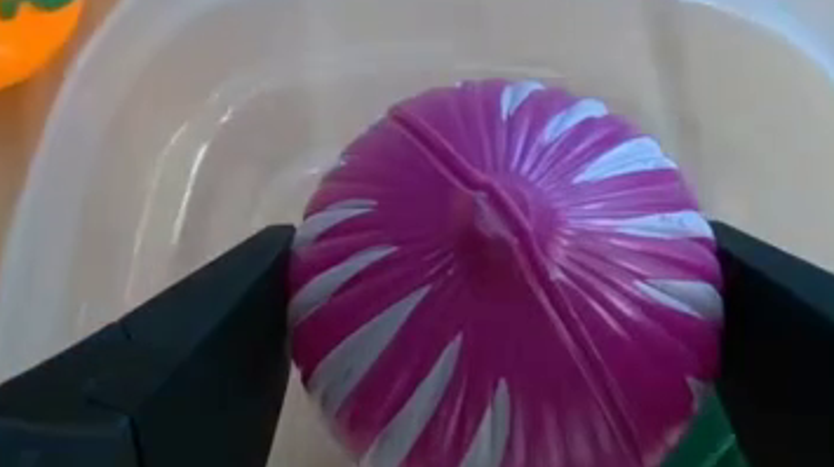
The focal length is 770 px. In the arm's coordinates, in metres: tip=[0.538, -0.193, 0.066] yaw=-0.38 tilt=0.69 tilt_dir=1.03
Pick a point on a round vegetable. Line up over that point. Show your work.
Round vegetable: at (503, 299)
Going straight down, the gripper lands at: (508, 261)
Gap right in the picture ≈ -0.007 m
Gap up in the picture ≈ -0.008 m
Picture right, in the arm's axes = (cos(yaw), sin(yaw)) = (cos(-0.38), sin(-0.38)) = (0.929, -0.371)
Picture up, in the arm's axes = (-sin(yaw), cos(yaw)) = (0.371, 0.929)
Move = gap right × picture right + gap up × picture up = -0.007 × (0.929, -0.371) + (-0.008) × (0.371, 0.929) = (-0.009, -0.005) m
Target = tip + move = (0.538, -0.193) + (-0.009, -0.005) = (0.529, -0.198) m
Length of the move = √((-0.009)² + (-0.005)²) = 0.010 m
Lined up already (within 0.02 m)? 0.010 < 0.02, so yes
